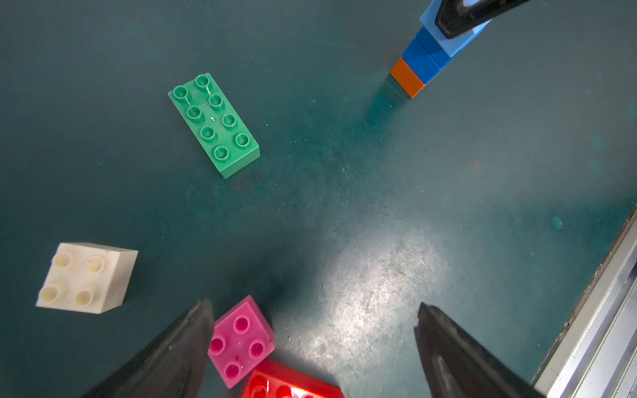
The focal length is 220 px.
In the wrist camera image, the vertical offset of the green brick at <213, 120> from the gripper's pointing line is 2.4 inches up.
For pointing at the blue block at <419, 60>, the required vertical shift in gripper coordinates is up.
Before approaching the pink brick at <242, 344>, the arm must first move 1.7 inches left and 1.7 inches down.
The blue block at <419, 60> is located 7.5 inches from the end effector's fingertips.
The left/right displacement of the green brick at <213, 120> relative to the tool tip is 2.7 inches left.
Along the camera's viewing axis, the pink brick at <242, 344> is 5.1 inches out.
